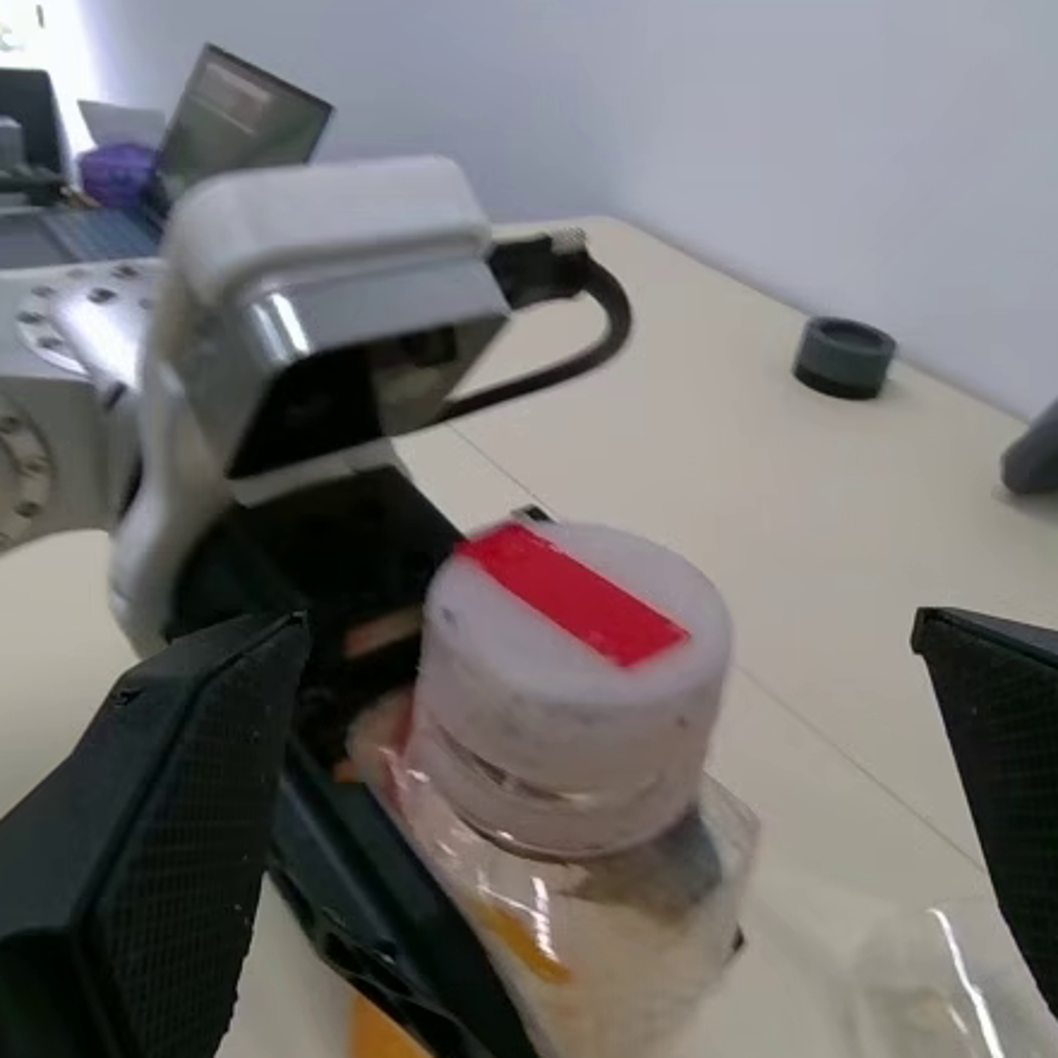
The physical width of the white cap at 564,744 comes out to 3.5 cm.
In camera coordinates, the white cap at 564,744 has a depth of 10.4 cm.
